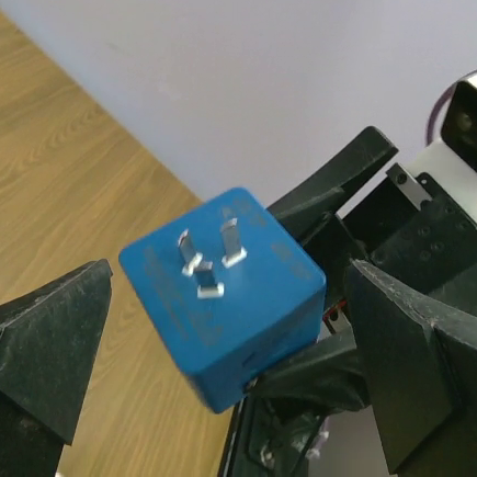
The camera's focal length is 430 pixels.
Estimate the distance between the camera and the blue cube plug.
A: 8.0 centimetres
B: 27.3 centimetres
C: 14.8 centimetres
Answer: C
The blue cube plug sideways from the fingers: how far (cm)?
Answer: 0.1 centimetres right.
